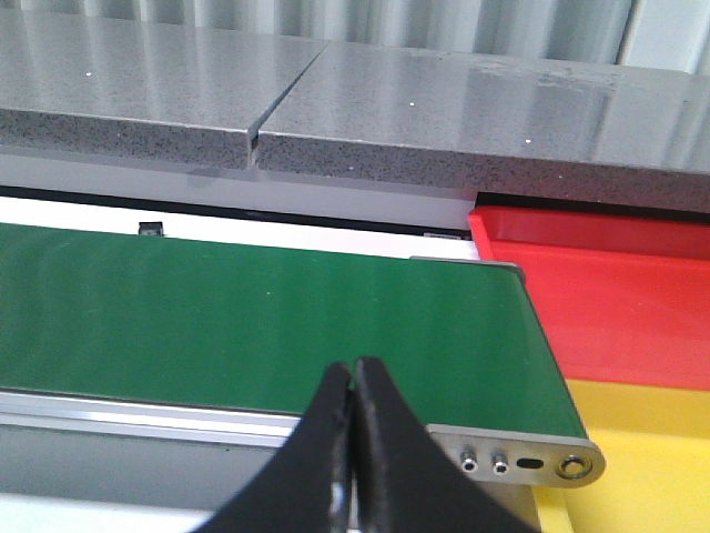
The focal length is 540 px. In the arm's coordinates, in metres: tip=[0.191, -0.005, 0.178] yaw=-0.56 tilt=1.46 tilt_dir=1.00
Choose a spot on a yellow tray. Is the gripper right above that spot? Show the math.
Yellow tray: at (651, 430)
Where the gripper would land: below the picture
Offset right in the picture ≈ 0.186 m
Offset up in the picture ≈ 0.165 m
Picture right, in the arm's axes = (cos(yaw), sin(yaw)) = (cos(-0.56), sin(-0.56)) = (0.847, -0.531)
Picture up, in the arm's axes = (-sin(yaw), cos(yaw)) = (0.531, 0.847)
Move = offset right × picture right + offset up × picture up = 0.186 × (0.847, -0.531) + 0.165 × (0.531, 0.847) = (0.245, 0.041) m
Target = tip + move = (0.191, -0.005) + (0.245, 0.041) = (0.436, 0.036) m
Distance to move = √(0.245² + 0.041²) = 0.248 m
Lined up (within 0.02 m)? 0.248 ≥ 0.02, so no
